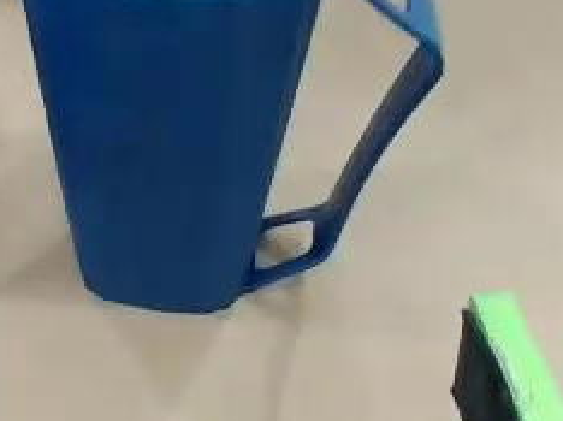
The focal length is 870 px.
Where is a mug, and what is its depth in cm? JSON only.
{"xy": [186, 95], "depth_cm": 19.4}
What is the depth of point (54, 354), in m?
0.23
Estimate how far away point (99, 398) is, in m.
0.22
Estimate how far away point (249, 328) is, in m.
0.25
